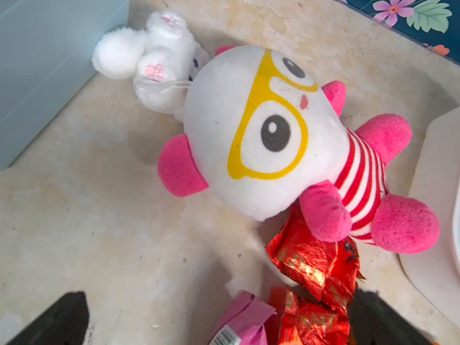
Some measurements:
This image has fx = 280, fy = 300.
- If the red sachet at pixel (x=320, y=264) had been mistakenly moved to exactly where the plush doll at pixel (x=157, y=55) is, which way would it need to go back in the image, left or right?
- right
- As the camera sees it, on which side, right or left, is the plush doll free to be touched without a sideways swipe also catching the red sachet at pixel (x=320, y=264)?
- left
- Scanning this photo from top to bottom, which of the red sachet at pixel (x=320, y=264) or the plush doll do you reach last?
- the red sachet
- If the photo is trimmed a little at a time from the bottom, which of the plush doll or the red sachet at pixel (x=320, y=264) gets cut off first?
- the red sachet
